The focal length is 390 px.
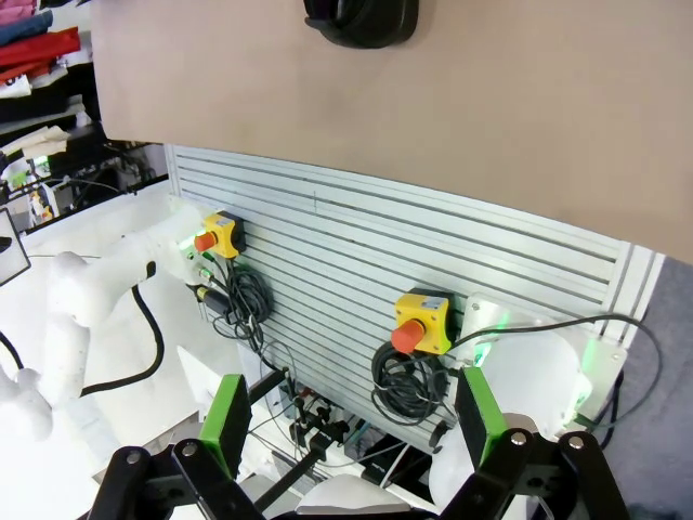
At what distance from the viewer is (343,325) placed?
764mm

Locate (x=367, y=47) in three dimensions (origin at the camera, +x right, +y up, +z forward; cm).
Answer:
(1.7, 18.2, 28.8)

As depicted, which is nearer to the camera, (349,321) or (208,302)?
(349,321)

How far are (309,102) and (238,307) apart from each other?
0.61 meters

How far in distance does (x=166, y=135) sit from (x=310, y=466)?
75.8cm

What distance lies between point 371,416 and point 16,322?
102.8 centimetres

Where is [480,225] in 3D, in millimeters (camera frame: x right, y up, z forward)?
(176, 56, 495)

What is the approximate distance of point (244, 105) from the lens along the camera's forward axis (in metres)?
0.48

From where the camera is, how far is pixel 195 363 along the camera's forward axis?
1.13m

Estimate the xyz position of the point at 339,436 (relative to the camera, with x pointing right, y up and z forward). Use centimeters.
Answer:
(-1.6, -38.9, 85.7)

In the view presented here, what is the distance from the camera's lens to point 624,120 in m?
0.23

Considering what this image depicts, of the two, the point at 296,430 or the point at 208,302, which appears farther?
the point at 208,302

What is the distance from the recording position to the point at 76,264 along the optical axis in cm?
68.7

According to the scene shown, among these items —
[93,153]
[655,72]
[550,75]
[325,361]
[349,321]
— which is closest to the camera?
[655,72]

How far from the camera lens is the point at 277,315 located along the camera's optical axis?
2.951ft

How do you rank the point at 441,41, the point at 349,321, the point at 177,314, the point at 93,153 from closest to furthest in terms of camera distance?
the point at 441,41 → the point at 349,321 → the point at 177,314 → the point at 93,153

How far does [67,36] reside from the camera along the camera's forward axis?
1283 millimetres

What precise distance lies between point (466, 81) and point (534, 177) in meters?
0.10

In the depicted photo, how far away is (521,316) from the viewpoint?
507mm

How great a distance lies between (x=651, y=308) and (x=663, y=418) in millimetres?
502

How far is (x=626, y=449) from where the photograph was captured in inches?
47.94

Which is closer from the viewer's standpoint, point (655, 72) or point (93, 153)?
point (655, 72)

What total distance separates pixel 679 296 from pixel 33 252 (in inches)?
77.43
